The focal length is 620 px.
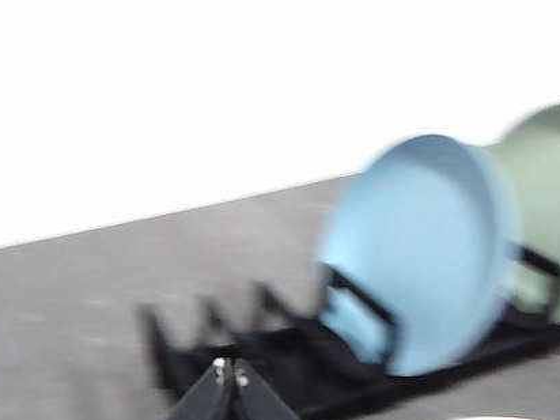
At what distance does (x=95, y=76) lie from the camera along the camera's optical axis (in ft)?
2.514

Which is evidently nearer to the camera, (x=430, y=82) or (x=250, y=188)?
(x=250, y=188)

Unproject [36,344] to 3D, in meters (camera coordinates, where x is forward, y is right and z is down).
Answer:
(0.566, -0.232, 0.128)

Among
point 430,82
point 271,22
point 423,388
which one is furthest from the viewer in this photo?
point 430,82

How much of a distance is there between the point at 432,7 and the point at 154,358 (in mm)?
691

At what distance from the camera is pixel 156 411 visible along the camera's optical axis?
0.482 m

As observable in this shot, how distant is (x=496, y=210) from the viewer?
449mm

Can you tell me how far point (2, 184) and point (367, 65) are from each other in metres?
0.538

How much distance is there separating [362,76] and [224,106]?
0.218 metres

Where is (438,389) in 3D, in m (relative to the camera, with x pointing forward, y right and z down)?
(0.508, 0.129, 0.147)

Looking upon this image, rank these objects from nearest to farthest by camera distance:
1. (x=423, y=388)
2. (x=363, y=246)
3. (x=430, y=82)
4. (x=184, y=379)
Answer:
1. (x=184, y=379)
2. (x=423, y=388)
3. (x=363, y=246)
4. (x=430, y=82)

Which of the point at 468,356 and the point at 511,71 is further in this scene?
the point at 511,71

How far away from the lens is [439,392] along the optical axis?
0.504 metres

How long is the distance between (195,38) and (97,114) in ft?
0.523

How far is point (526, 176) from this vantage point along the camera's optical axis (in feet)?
2.011

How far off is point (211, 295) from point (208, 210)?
0.219m

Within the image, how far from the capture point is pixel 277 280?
673 mm

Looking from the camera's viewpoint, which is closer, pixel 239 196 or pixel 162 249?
pixel 162 249

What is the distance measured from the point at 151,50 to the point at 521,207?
473 millimetres

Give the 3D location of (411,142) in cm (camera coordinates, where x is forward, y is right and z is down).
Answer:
(54.1, 11.0, -5.7)

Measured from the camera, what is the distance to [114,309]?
0.622m

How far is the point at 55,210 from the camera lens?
0.798m

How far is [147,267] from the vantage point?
0.703 metres
